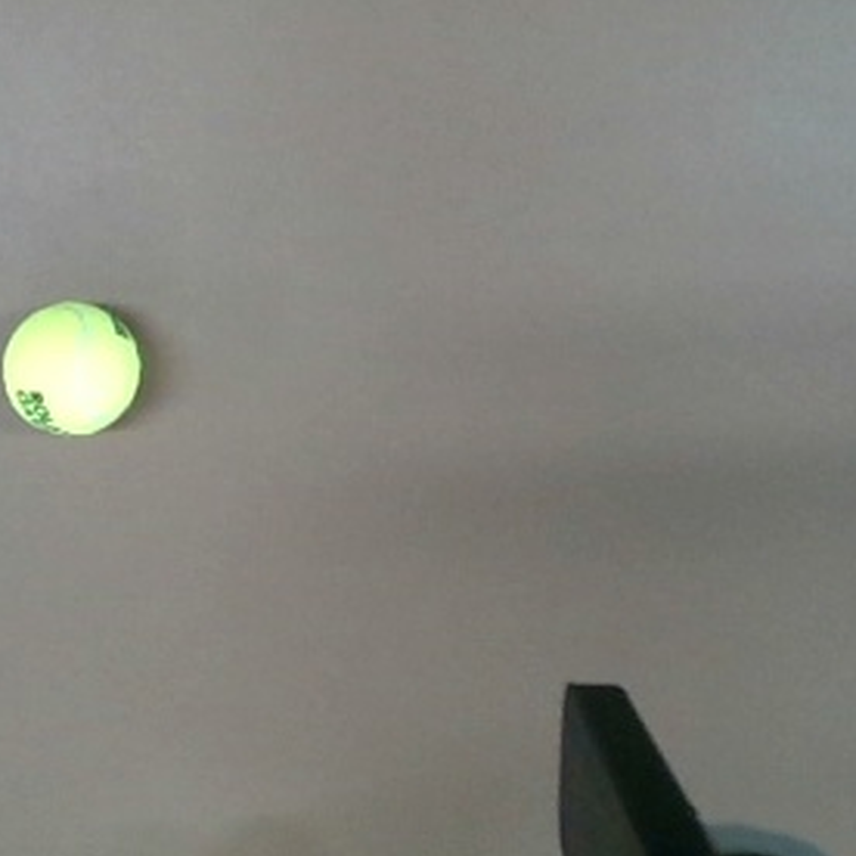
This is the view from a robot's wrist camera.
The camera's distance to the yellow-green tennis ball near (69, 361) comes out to 0.592 metres.
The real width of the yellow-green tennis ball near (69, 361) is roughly 0.066 metres.
